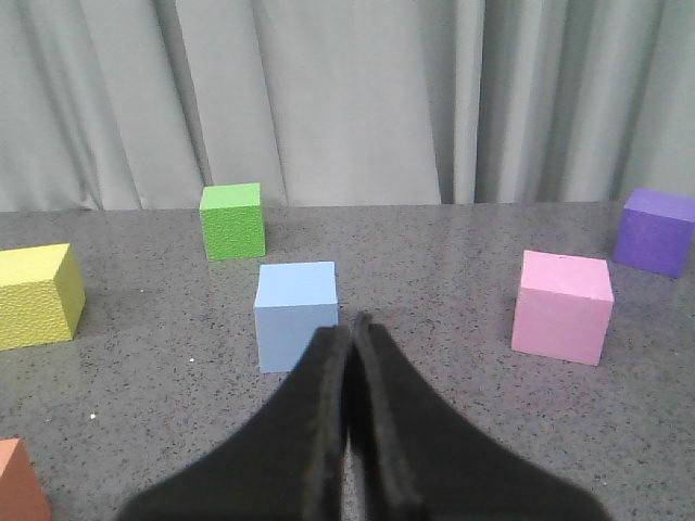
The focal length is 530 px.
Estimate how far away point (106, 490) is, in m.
0.32
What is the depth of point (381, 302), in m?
0.49
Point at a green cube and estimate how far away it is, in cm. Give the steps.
Location: (230, 206)
Edge pixels: (229, 185), (235, 258)
Size in the image = sqrt((235 - 229)^2 + (258 - 185)^2) = 73 px
True size: about 7.9 cm
Depth = focal length * true size / size in the image = 530 * 7.9 / 73 = 57.4 cm
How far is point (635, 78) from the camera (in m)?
0.64
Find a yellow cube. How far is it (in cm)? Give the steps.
Location: (41, 292)
Edge pixels: (42, 246), (42, 343)
Size in the image = 343 - 246 = 97 px
True size: about 8.3 cm
Depth = focal length * true size / size in the image = 530 * 8.3 / 97 = 45.4 cm
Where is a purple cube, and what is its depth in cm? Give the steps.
Location: (657, 223)
Edge pixels: (647, 269), (665, 193)
Size in the image = sqrt((665 - 647)^2 + (269 - 193)^2) = 78 px
True size: about 7.9 cm
Depth = focal length * true size / size in the image = 530 * 7.9 / 78 = 53.7 cm
